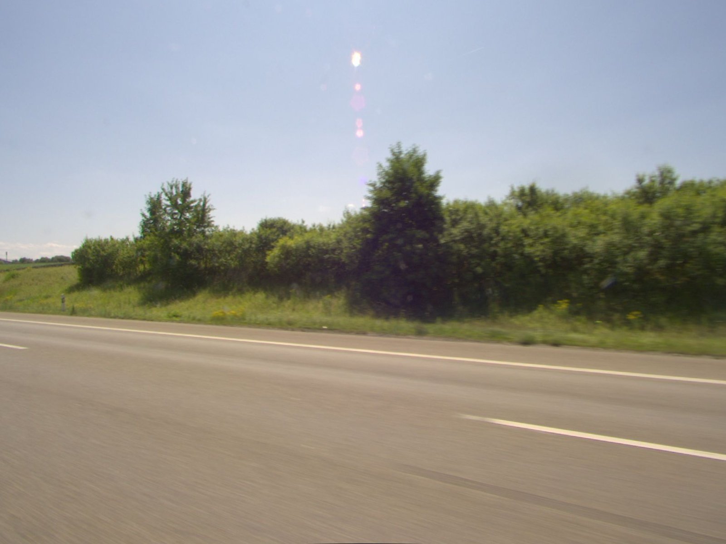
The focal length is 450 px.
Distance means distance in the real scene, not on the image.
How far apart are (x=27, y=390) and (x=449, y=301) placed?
16780 mm

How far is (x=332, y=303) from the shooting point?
922 inches

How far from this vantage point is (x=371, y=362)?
8.74 m

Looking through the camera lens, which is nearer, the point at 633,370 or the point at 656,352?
the point at 633,370

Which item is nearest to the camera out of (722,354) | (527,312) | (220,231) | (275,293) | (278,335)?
(722,354)

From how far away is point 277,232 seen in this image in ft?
98.2

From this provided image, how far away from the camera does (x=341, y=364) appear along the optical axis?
8474 mm

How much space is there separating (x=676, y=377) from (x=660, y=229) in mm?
11576

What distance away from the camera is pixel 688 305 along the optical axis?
1630 centimetres

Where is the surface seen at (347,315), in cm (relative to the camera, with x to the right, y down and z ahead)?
(-70, 194, 2050)

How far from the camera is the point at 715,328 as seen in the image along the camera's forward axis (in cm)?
1446

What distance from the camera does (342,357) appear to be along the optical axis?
932 cm

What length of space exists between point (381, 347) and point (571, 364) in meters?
4.21

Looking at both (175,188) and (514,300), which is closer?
(514,300)

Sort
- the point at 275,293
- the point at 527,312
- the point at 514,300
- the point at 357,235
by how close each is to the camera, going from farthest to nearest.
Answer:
the point at 275,293, the point at 357,235, the point at 514,300, the point at 527,312

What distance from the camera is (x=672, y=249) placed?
16.4 metres

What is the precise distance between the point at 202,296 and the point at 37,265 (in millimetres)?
38934

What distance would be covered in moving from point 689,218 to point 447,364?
1306cm

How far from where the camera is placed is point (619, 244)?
16.9 metres

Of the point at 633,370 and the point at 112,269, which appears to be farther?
the point at 112,269

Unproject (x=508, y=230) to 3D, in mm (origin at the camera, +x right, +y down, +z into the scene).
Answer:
(6333, -1721, 19460)

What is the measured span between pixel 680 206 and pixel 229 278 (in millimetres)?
25882

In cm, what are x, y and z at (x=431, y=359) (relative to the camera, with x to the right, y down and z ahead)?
(139, 172, 902)
